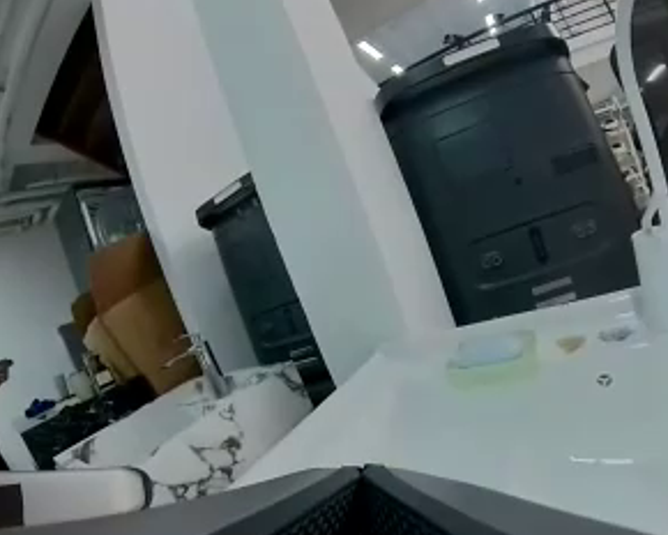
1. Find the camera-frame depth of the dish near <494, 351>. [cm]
About 40.2 centimetres
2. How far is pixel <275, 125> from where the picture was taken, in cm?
About 63.3 centimetres
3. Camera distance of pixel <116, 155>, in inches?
About 104.2 inches
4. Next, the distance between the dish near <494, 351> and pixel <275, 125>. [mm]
About 534 millimetres
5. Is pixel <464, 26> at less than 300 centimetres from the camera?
No
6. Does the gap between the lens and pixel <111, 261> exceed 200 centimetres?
No
